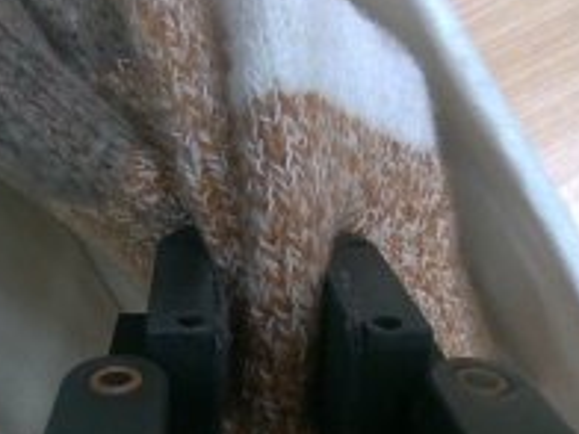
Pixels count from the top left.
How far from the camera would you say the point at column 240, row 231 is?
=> 0.089 m
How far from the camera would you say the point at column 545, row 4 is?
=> 0.209 m
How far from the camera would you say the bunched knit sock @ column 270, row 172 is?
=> 0.085 m
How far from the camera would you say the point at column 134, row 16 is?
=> 0.087 m
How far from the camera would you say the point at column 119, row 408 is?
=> 0.065 m
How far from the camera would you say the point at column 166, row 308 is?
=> 0.079 m
